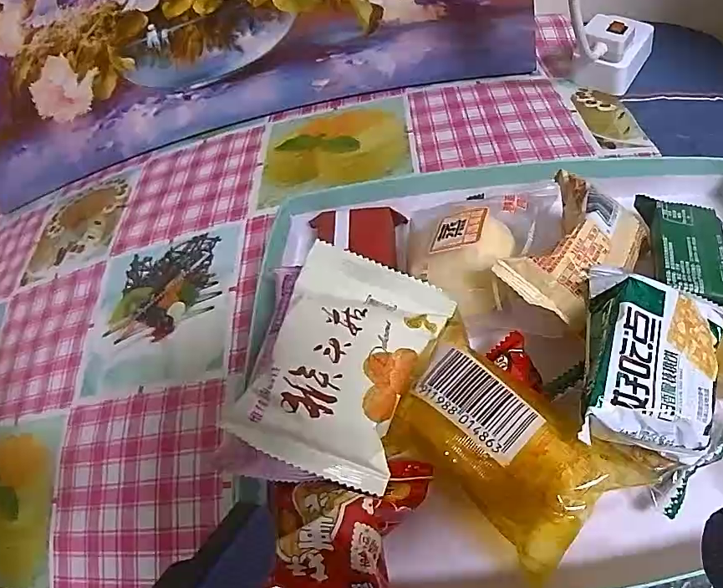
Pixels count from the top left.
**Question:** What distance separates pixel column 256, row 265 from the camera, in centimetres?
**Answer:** Approx. 32.7 centimetres

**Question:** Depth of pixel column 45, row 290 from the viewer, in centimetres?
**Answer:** Approx. 38.1 centimetres

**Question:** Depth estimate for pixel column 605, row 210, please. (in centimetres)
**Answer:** Approx. 22.2 centimetres

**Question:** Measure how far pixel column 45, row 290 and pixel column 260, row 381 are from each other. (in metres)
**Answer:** Approx. 0.306 metres

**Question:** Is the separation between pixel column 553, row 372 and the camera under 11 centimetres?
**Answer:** No

